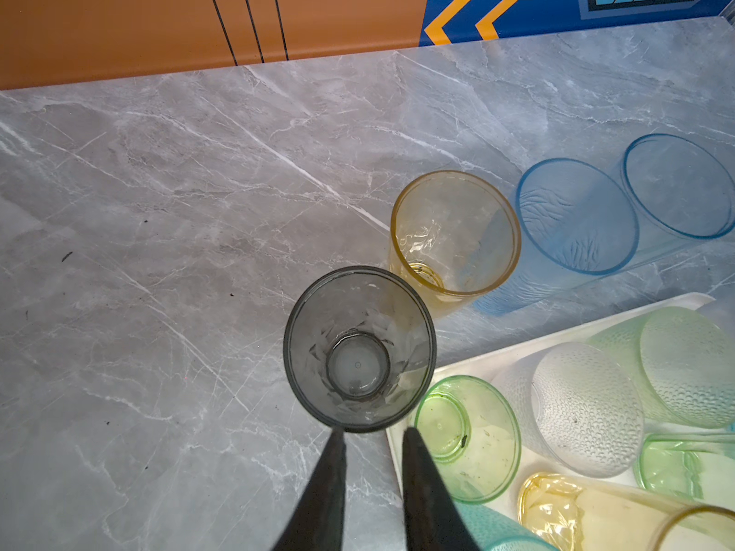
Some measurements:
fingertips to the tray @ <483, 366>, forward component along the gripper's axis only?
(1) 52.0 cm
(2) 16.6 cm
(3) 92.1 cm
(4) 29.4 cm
2
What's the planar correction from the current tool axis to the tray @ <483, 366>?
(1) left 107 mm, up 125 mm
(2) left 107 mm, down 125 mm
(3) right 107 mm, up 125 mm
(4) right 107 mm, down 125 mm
4
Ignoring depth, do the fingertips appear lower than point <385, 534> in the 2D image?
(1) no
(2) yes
1
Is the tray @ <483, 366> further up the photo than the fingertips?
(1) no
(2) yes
2
